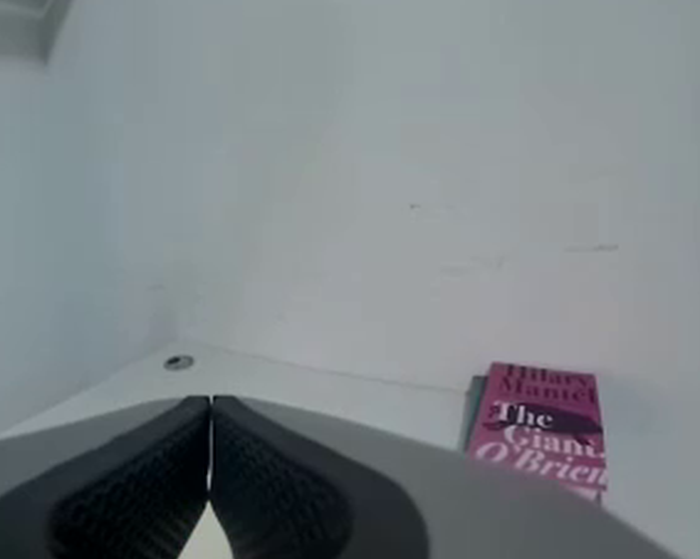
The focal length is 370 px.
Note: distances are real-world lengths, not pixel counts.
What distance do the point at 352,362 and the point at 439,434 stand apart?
210mm

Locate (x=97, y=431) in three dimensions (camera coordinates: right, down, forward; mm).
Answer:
(-54, 38, 71)

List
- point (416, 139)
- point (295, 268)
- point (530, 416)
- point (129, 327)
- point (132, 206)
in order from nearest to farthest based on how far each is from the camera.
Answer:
point (530, 416)
point (416, 139)
point (295, 268)
point (132, 206)
point (129, 327)

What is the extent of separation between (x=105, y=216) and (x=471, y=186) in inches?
34.11

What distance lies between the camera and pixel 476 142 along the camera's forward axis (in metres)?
0.564

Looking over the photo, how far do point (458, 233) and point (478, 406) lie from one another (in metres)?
0.260

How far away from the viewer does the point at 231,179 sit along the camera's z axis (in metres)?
0.695

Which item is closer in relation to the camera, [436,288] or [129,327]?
[436,288]

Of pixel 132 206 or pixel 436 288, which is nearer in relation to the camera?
pixel 436 288

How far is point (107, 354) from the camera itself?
3.272 feet

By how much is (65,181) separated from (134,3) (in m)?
0.573

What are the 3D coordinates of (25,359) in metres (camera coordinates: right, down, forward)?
(-0.920, 0.293, 0.839)

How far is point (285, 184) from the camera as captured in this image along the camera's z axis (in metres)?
0.667

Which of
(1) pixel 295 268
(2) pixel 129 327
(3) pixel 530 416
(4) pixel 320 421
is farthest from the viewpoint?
(2) pixel 129 327

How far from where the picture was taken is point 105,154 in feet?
2.539

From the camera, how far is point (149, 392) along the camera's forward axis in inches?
25.63

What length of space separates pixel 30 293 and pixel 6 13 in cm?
88.3

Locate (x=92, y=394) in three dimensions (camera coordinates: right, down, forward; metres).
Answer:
(-0.480, 0.253, 0.618)

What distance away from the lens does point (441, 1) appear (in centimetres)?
50.2

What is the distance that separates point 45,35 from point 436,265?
1245mm

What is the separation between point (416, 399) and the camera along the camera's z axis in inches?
26.54

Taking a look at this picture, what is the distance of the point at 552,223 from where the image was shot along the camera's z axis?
0.571 metres
